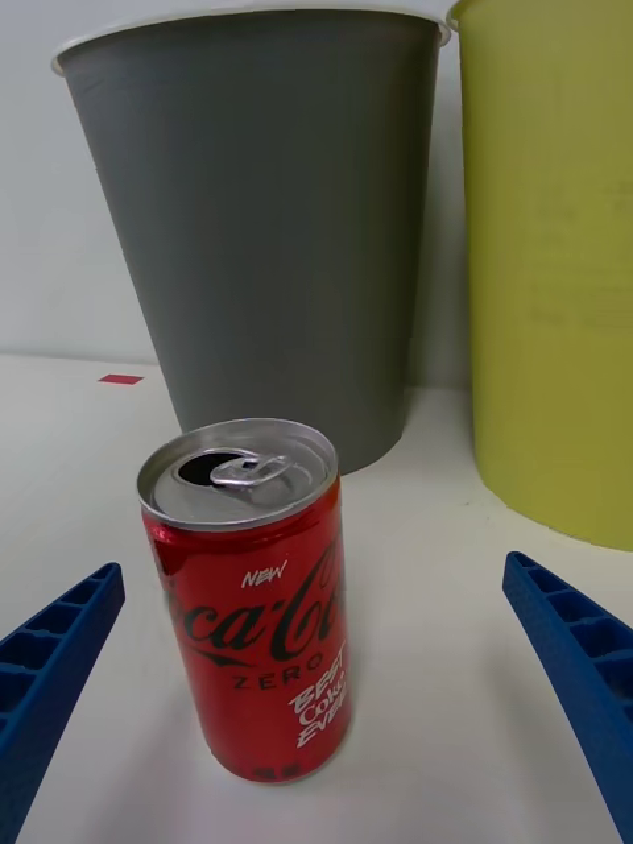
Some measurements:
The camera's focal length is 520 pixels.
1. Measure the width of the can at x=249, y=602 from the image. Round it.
5 cm
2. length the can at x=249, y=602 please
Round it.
11 cm
